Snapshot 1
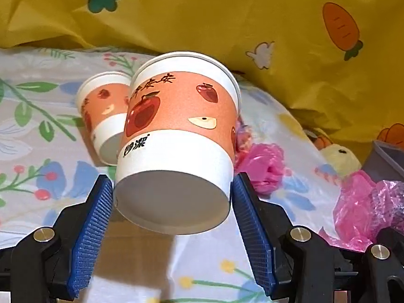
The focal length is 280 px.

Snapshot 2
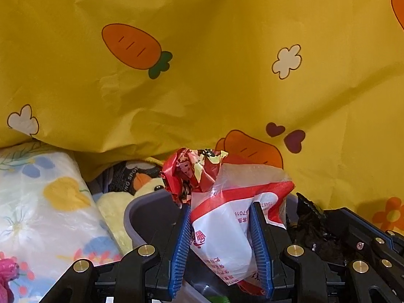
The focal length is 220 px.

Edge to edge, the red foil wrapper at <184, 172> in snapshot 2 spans 3.9 cm.
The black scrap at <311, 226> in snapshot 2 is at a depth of 15.3 cm.
